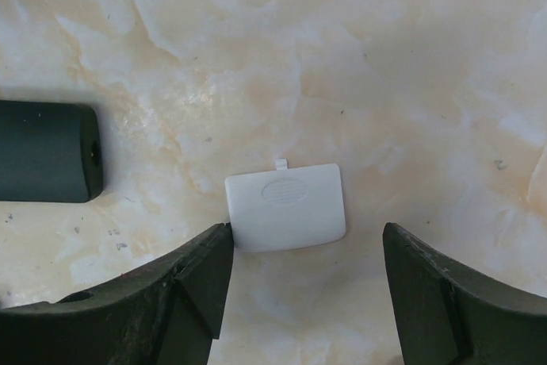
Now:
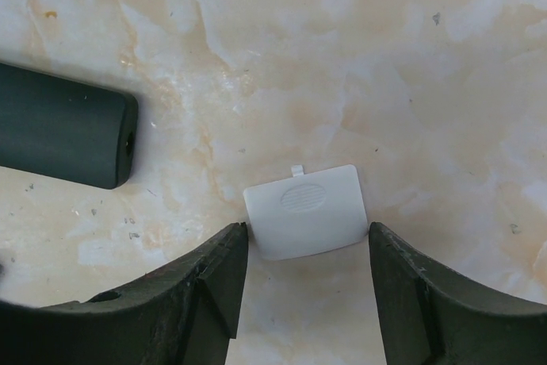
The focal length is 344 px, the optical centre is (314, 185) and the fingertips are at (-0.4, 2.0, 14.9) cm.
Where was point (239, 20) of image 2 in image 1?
[176, 9]
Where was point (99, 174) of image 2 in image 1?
[70, 190]
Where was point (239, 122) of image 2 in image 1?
[199, 111]
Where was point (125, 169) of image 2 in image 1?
[96, 180]
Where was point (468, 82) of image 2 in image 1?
[419, 24]
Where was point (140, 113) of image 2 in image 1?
[100, 122]
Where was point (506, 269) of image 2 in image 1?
[500, 207]
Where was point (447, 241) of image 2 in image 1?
[435, 191]
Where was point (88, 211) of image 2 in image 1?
[71, 230]
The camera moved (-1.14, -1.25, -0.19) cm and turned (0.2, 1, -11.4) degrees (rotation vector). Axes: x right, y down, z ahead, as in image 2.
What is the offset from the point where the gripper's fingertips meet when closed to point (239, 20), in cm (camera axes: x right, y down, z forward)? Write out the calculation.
In image 1: (176, 9)
Lens distortion: small
With the camera's turn undone = (176, 9) rotated by (-0.2, -1, 11.4) degrees = (207, -15)
Shift in y = -15 - 20 = -35 px
Pixels from centre = -15 - 185 = -200 px
Depth = (focal length * move down - pixels from centre * move ahead) / shift = (344 * (-1.25) - (-200) * (-0.19)) / (-35) = (-430 - 38) / (-35) = -468 / (-35) = 13.4 cm
Right of the camera = (x - centre x) * depth / focal length = (239 - 314) * 13.4 / 344 = -2.9 cm
Down from the camera = (y - centre y) * depth / focal length = (20 - 185) * 13.4 / 344 = -6.4 cm
Offset = (right, down, depth) - fingertips = (-2.9, -6.4, 13.4) - (-0.4, 2.0, 14.9) = (-2.5, -8.4, -1.5) cm
If I closed now, would that point be between the fingertips? no
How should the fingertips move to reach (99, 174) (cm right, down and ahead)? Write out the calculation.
In image 1: (70, 190)
Lens distortion: small
With the camera's turn undone = (70, 190) rotated by (-0.2, -1, 11.4) degrees = (65, 142)
Shift in x = 65 - 99 = -34 px
Pixels from centre = 65 - 314 = -249 px
Depth = (focal length * move right - pixels from centre * move ahead) / shift = (344 * (-1.14) - (-249) * (-0.19)) / (-34) = (-392.16 - 47.31) / (-34) = -439.47 / (-34) = 12.9 cm
Right of the camera = (x - centre x) * depth / focal length = (99 - 314) * 12.9 / 344 = -8.1 cm
Down from the camera = (y - centre y) * depth / focal length = (174 - 185) * 12.9 / 344 = -0.4 cm
Offset = (right, down, depth) - fingertips = (-8.1, -0.4, 12.9) - (-0.4, 2.0, 14.9) = (-7.7, -2.4, -2.0) cm
If I closed now, would that point be between the fingertips? no
